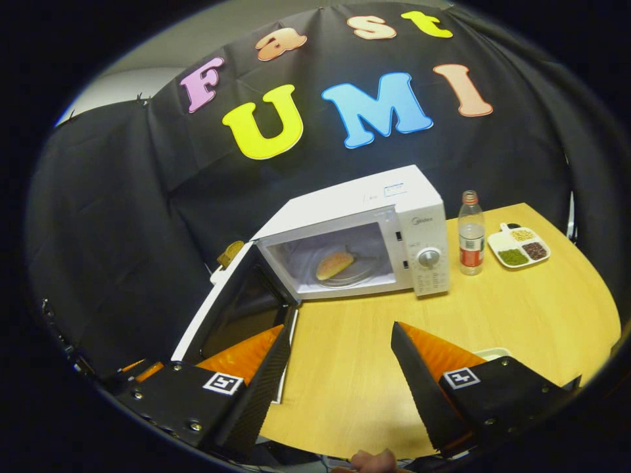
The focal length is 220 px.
How far apart are the plastic bottle at (471, 233) and the food at (334, 264) in real space, point to point?
~0.371 m
Report the depth value at the spot at (223, 215).
~0.892 m
How far into the scene is the plastic bottle at (471, 233), counting from the camera?
~0.342 m
the depth at the open door at (238, 309)?
~0.334 m
What's the z-distance of the food at (334, 264) from the camera?
~0.586 m
